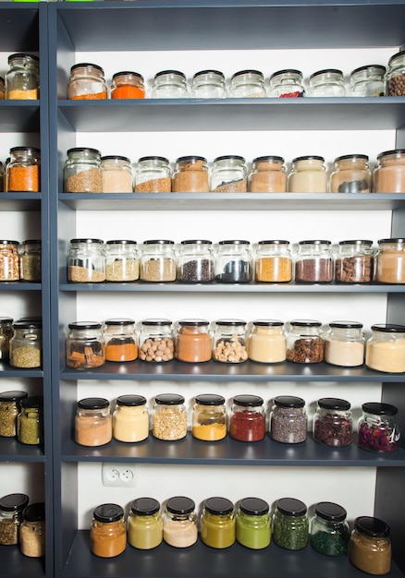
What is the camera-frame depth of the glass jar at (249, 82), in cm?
149.0
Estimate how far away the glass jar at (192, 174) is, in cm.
145.3
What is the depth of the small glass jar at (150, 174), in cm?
148.4
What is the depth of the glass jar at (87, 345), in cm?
147.5
